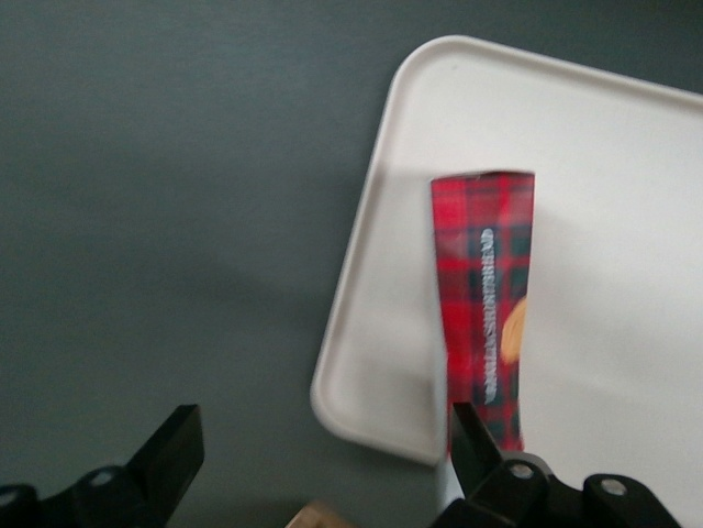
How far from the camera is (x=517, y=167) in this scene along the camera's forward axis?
0.259 meters

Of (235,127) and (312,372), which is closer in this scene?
(235,127)

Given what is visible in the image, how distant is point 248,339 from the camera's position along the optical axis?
309 mm

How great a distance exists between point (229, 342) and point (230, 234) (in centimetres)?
8.0

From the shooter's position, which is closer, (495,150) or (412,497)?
(495,150)

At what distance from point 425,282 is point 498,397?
84 millimetres

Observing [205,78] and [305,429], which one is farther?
[305,429]

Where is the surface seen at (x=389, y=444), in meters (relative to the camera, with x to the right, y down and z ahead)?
(0.026, 0.128, 0.311)

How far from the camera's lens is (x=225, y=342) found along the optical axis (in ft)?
1.022

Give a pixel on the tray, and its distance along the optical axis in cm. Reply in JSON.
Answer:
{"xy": [593, 165], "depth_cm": 25.3}

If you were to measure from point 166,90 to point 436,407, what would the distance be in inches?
11.00

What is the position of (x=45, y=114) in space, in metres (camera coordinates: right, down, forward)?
(-0.207, -0.104, 0.284)

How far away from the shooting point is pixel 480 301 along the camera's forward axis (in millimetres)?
224

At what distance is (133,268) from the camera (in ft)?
1.001

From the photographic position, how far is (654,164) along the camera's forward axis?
0.249 metres

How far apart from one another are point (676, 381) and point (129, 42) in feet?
1.359

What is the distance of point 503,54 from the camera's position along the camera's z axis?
243 millimetres

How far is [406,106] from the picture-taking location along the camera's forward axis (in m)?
0.258
